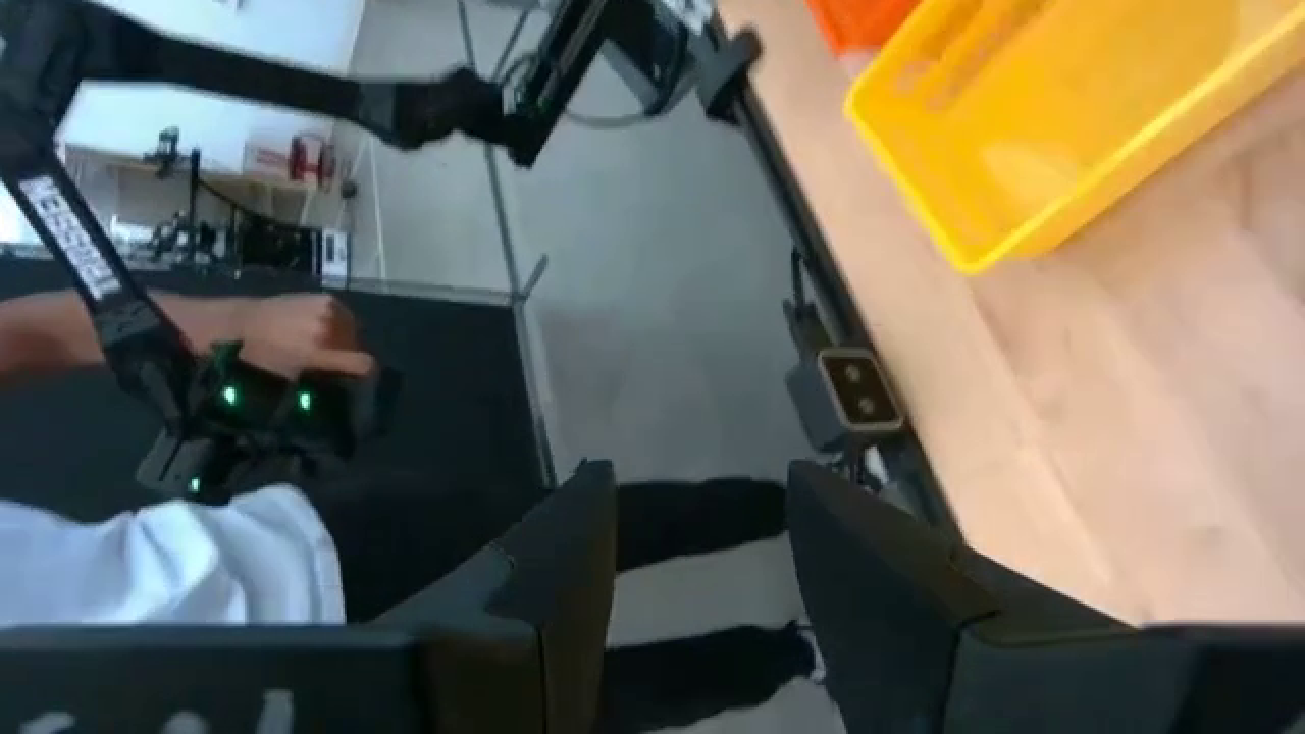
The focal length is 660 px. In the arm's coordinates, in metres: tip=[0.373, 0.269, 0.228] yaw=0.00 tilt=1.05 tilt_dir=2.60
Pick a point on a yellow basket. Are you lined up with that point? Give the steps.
Yellow basket: pixel (1061, 123)
Where the gripper would land if lowered vertically: (1213, 464)
Offset right in the picture ≈ -0.040 m
Offset up in the picture ≈ 0.145 m
Picture right, in the arm's axes = (cos(yaw), sin(yaw)) = (cos(0.00), sin(0.00)) = (1.000, 0.000)
Picture up, in the arm's axes = (-sin(yaw), cos(yaw)) = (0.000, 1.000)
Move = offset right × picture right + offset up × picture up = -0.040 × (1.000, 0.000) + 0.145 × (0.000, 1.000) = (-0.040, 0.145) m
Target = tip + move = (0.373, 0.269) + (-0.040, 0.145) = (0.333, 0.414) m
Distance to move = √((-0.040)² + 0.145²) = 0.150 m
Lined up (within 0.02 m)? 0.150 ≥ 0.02, so no
